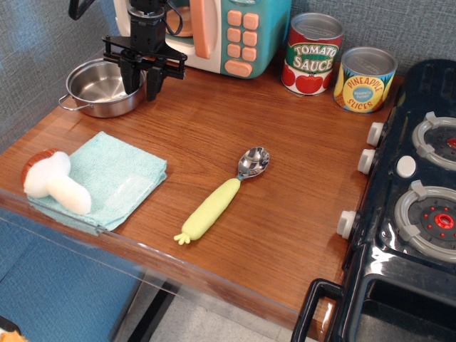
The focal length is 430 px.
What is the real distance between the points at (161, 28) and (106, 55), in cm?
7.6
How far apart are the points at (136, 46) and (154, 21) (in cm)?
4.2
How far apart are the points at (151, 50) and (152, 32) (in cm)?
2.2
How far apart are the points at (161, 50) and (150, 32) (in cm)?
3.0
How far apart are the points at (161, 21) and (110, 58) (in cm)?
8.0
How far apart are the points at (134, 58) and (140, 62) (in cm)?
1.0
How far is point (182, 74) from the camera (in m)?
0.520
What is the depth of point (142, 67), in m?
0.525
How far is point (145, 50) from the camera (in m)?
0.502
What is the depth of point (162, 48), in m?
0.515
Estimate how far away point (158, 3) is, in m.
0.475
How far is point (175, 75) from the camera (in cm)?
52.2
